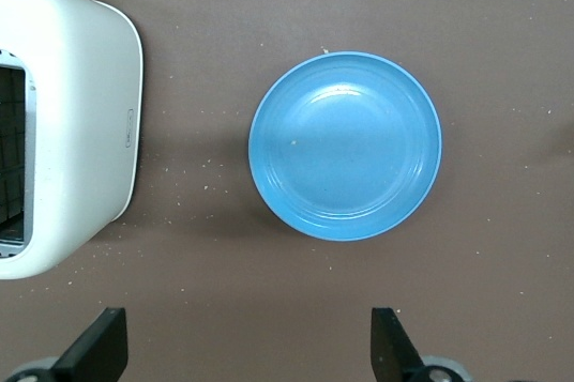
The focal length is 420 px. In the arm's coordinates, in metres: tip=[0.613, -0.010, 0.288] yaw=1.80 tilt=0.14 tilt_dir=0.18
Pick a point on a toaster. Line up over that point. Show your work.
Toaster: at (45, 58)
Going straight down, the gripper lands at: (268, 159)
Error right in the picture ≈ -0.143 m
Error up in the picture ≈ 0.105 m
Picture right, in the arm's axes = (cos(yaw), sin(yaw)) = (cos(1.80), sin(1.80)) = (-0.227, 0.974)
Picture up, in the arm's axes = (-sin(yaw), cos(yaw)) = (-0.974, -0.227)
Move = error right · picture right + error up · picture up = -0.143 · (-0.227, 0.974) + 0.105 · (-0.974, -0.227) = (-0.070, -0.163) m
Goal = tip + move = (0.613, -0.010) + (-0.070, -0.163) = (0.543, -0.173) m
Length of the move = √((-0.070)² + (-0.163)²) = 0.177 m
Lined up before moving (within 0.02 m)? 0.177 ≥ 0.02, so no
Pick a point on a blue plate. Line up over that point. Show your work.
Blue plate: at (345, 134)
Going straight down, the gripper lands at: (268, 159)
Error right in the picture ≈ 0.081 m
Error up in the picture ≈ 0.023 m
Picture right, in the arm's axes = (cos(yaw), sin(yaw)) = (cos(1.80), sin(1.80)) = (-0.227, 0.974)
Picture up, in the arm's axes = (-sin(yaw), cos(yaw)) = (-0.974, -0.227)
Move = error right · picture right + error up · picture up = 0.081 · (-0.227, 0.974) + 0.023 · (-0.974, -0.227) = (-0.041, 0.074) m
Goal = tip + move = (0.613, -0.010) + (-0.041, 0.074) = (0.572, 0.064) m
Length of the move = √((-0.041)² + 0.074²) = 0.085 m
Lined up before moving (within 0.02 m)? 0.085 ≥ 0.02, so no
